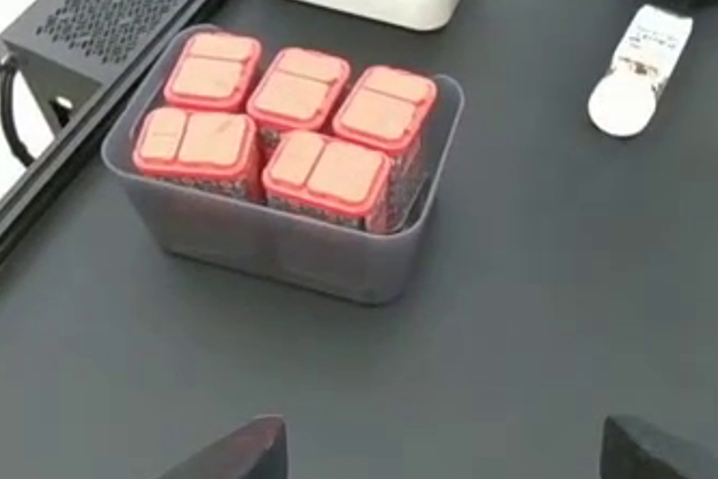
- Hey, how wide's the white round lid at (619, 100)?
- 1.8 inches.
